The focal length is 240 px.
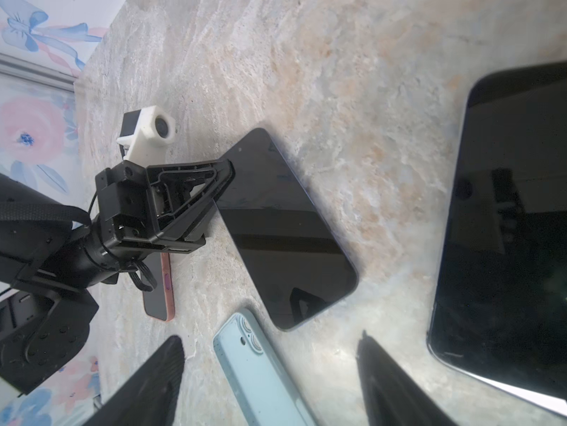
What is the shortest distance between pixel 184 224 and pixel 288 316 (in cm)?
11.3

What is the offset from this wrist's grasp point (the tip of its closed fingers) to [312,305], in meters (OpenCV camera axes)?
(0.028, 0.014, 0.086)

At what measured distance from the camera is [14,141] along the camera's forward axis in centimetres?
48.5

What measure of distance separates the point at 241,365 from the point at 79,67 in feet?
2.28

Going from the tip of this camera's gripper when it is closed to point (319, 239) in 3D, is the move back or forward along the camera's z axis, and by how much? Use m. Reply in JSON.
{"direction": "forward", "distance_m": 0.087}

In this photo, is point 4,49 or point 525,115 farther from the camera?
point 4,49

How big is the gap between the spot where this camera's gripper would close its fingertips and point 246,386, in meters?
0.19

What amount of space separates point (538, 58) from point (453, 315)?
0.405 ft

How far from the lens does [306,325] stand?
0.20 metres

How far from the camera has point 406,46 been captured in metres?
0.15

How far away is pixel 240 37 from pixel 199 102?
3.07 inches

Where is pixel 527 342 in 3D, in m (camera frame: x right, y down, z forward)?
(0.114, 0.057, 0.119)

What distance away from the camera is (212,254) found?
0.27 meters

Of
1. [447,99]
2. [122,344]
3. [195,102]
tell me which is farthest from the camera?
[122,344]

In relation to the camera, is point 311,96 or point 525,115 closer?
point 525,115

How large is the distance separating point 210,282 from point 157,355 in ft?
0.65

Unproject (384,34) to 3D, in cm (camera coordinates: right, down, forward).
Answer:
(6.3, -10.6, 15.6)

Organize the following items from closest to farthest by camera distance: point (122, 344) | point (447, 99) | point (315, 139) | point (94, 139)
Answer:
point (447, 99) < point (315, 139) < point (122, 344) < point (94, 139)

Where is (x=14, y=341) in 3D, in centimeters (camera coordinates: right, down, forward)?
(-22.9, 10.2, 18.8)

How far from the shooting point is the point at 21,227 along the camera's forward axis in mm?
174

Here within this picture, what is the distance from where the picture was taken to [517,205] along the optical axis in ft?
0.39

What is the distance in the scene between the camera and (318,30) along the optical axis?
0.18 metres

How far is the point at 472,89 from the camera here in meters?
0.12

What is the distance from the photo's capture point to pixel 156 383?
0.229 ft

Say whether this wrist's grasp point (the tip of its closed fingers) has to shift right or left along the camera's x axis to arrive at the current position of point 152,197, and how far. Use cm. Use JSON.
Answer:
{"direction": "left", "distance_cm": 10.6}

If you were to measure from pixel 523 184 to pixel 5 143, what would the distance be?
2.631 ft

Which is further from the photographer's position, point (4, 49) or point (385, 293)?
point (4, 49)
